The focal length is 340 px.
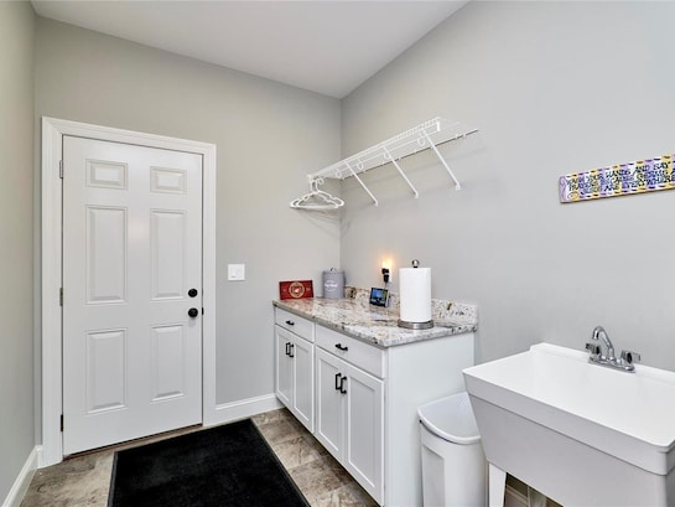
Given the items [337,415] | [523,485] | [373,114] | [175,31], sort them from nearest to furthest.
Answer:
[523,485] < [337,415] < [175,31] < [373,114]

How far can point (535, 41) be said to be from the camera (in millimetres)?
1563

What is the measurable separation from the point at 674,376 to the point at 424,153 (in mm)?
1630

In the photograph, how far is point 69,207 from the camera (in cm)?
226

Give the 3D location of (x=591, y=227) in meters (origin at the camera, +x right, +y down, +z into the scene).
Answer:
(1.05, -0.11, 1.36)

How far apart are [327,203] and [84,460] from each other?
2.45 meters

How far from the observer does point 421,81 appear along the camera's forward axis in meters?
2.24

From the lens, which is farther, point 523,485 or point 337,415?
point 337,415

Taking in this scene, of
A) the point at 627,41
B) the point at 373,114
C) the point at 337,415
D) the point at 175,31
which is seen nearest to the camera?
the point at 627,41

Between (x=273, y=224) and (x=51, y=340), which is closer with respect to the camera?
(x=51, y=340)

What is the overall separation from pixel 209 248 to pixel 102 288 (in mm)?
703

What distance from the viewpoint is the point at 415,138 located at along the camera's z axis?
2069mm

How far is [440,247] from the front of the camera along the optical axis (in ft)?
6.85

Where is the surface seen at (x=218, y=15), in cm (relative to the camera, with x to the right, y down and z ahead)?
(-71, -143, 212)

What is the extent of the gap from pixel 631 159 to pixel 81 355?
10.2ft

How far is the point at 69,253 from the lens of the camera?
7.43 feet

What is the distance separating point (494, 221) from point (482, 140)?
1.47 feet

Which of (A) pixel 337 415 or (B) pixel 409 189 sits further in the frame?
(B) pixel 409 189

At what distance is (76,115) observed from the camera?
2273 millimetres

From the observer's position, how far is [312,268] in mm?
3035

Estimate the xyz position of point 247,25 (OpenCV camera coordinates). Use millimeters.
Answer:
(-561, -1434, 2197)

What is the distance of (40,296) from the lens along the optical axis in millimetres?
2190

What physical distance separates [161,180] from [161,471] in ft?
6.10
